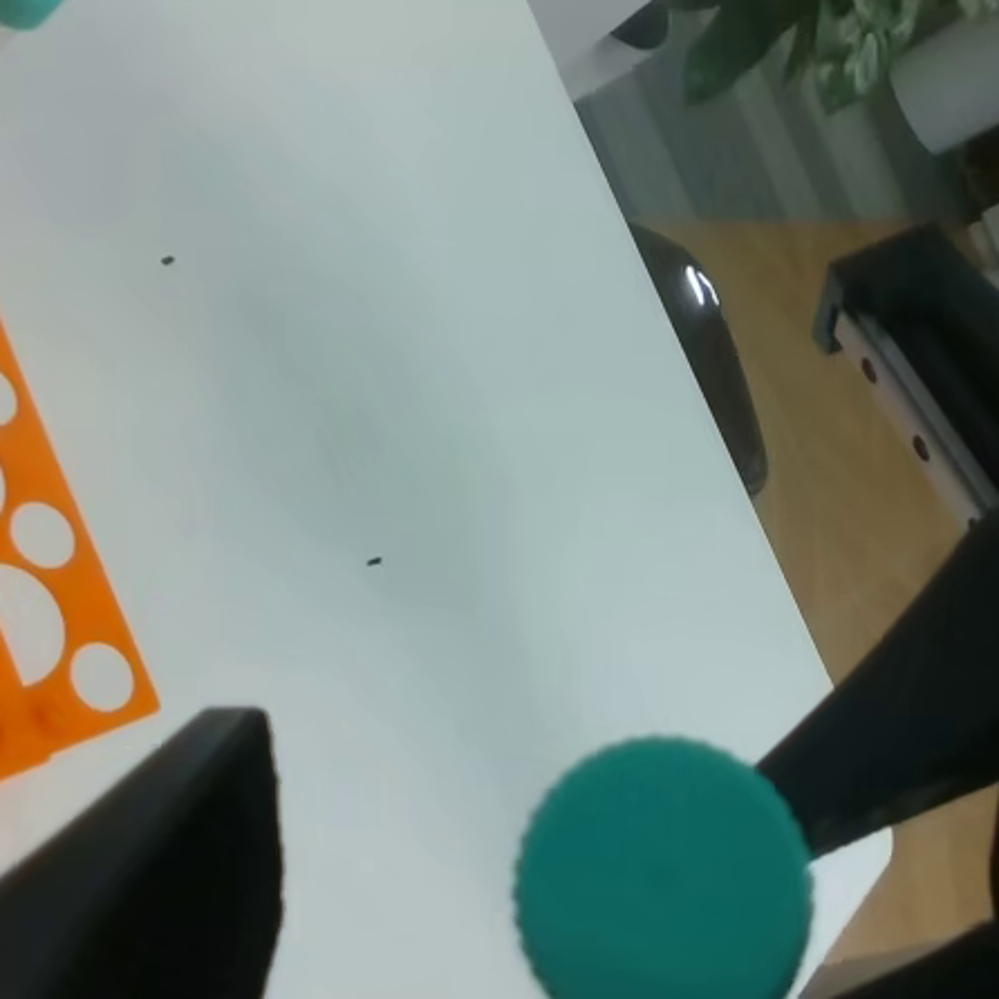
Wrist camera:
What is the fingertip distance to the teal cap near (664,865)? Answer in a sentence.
From the end effector fingertips to the teal cap near (664,865) it is 2.6 cm.
